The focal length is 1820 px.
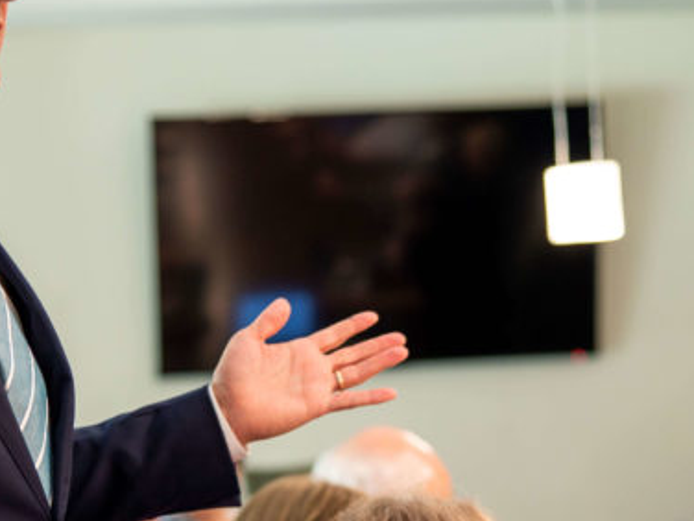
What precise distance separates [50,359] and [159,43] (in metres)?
4.45

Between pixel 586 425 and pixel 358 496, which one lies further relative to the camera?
pixel 586 425

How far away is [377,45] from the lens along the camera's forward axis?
19.8 feet

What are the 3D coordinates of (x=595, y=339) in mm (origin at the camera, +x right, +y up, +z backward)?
(823, -261, -6044)

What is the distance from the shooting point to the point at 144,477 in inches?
65.9

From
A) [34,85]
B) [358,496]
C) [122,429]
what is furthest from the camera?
[34,85]

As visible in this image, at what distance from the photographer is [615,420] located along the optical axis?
611 cm

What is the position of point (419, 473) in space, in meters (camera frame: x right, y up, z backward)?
(0.13, -0.37, -3.18)

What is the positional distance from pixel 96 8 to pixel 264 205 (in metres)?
0.82

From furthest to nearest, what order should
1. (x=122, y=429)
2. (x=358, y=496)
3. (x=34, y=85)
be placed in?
(x=34, y=85)
(x=358, y=496)
(x=122, y=429)

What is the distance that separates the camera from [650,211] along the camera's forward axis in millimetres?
6122

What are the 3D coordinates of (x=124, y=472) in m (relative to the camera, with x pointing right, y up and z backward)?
(-0.21, -0.19, -1.67)

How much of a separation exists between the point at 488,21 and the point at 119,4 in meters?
1.25

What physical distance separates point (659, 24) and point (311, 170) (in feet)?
4.21

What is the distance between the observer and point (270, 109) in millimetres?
5972

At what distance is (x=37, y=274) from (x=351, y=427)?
1.13 m

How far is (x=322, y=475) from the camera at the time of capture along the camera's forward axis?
3.43m

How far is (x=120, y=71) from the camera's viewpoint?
233 inches

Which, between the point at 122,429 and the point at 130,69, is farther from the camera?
the point at 130,69

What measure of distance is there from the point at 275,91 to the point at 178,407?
14.2 ft

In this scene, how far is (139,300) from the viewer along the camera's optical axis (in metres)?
5.90

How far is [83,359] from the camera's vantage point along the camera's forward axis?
585 cm
